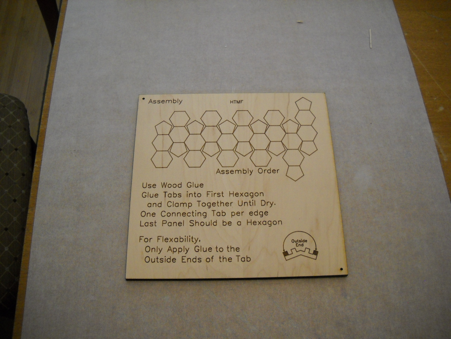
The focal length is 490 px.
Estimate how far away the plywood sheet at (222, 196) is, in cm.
54.2
